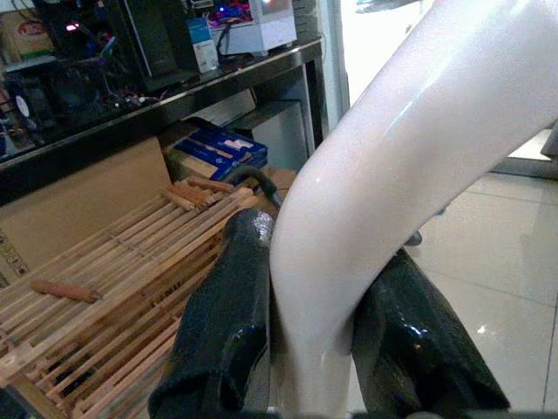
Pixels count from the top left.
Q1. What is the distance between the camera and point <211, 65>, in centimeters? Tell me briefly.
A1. The camera is separated from point <211, 65> by 113.8 cm.

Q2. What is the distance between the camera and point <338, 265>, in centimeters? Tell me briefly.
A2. The camera is separated from point <338, 265> by 6.3 cm.

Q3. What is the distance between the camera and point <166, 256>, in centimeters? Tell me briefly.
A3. The camera is separated from point <166, 256> by 70.9 cm.

